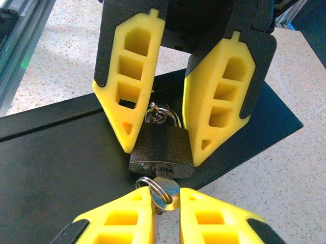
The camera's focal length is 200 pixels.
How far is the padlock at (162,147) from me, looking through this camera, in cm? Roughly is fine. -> 10 cm
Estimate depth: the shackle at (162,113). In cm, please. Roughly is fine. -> 13 cm
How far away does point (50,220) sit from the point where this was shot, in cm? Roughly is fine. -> 10 cm
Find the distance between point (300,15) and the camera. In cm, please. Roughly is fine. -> 63 cm
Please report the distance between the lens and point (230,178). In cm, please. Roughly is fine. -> 31 cm
